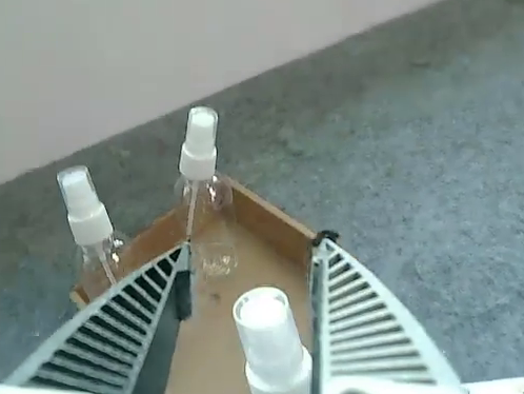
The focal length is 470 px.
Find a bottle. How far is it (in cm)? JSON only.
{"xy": [213, 260], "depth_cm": 38.8}
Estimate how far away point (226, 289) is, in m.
0.369
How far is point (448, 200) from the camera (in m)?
0.400
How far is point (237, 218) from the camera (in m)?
0.408
